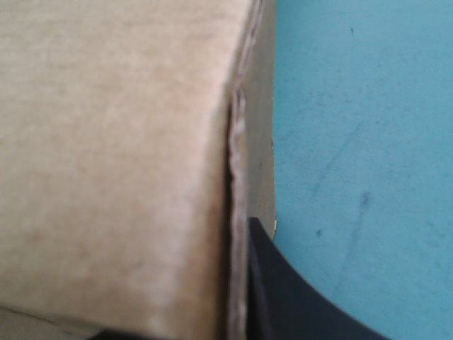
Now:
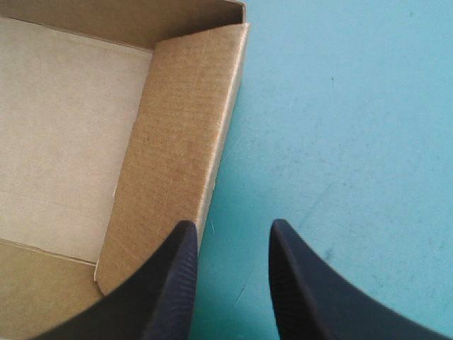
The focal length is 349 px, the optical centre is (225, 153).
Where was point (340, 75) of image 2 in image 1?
[360, 25]
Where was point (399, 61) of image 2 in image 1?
[421, 8]
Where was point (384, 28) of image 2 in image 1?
out of view
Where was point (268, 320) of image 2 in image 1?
hidden
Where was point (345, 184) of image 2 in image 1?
[377, 122]
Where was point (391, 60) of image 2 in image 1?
[413, 8]
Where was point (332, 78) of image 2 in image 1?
[352, 29]
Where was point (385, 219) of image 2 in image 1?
[433, 156]
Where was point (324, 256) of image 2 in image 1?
[360, 200]
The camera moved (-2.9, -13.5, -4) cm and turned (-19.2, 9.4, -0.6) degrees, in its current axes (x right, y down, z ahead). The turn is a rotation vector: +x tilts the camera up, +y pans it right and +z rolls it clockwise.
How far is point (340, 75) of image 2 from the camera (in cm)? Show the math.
Match in image 1: (360, 25)
Lens distortion: small
With the camera's turn undone = (360, 25) rotated by (19.2, -9.4, 0.6) degrees = (320, -119)
Parallax in y = -119 - 75 = -194 px
Pixels from centre = -119 - 153 = -272 px
Depth = (focal length * move down - pixels from centre * move ahead) / parallax = (349 * (-13.5) - (-272) * (-4)) / (-194) = (-4711.5 - 1088) / (-194) = -5799.5 / (-194) = 29.9 cm
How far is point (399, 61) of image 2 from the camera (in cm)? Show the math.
Match in image 1: (421, 8)
Lens distortion: small
With the camera's turn undone = (421, 8) rotated by (19.2, -9.4, 0.6) degrees = (387, -134)
Parallax in y = -134 - 61 = -195 px
Pixels from centre = -134 - 153 = -287 px
Depth = (focal length * move down - pixels from centre * move ahead) / parallax = (349 * (-13.5) - (-287) * (-4)) / (-195) = (-4711.5 - 1148) / (-195) = -5859.5 / (-195) = 30.0 cm
